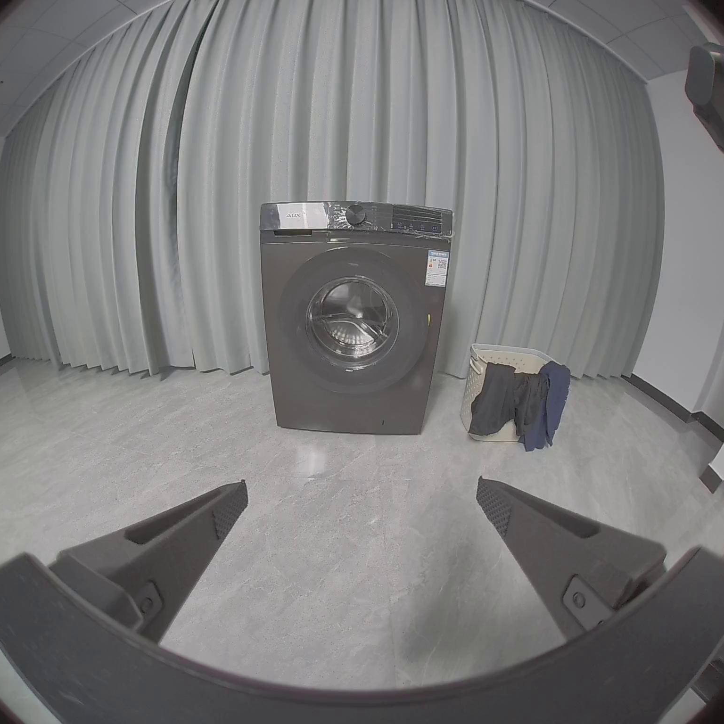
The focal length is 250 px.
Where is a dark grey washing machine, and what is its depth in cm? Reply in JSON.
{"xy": [355, 277], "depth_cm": 70.7}
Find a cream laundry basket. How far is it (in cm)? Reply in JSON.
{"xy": [525, 360], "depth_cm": 101.5}
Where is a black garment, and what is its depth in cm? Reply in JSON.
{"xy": [509, 396], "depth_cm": 78.6}
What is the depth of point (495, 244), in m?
1.179
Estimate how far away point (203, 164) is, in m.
0.944
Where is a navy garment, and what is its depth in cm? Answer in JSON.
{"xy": [556, 375], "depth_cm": 76.0}
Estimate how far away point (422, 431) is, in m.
1.003
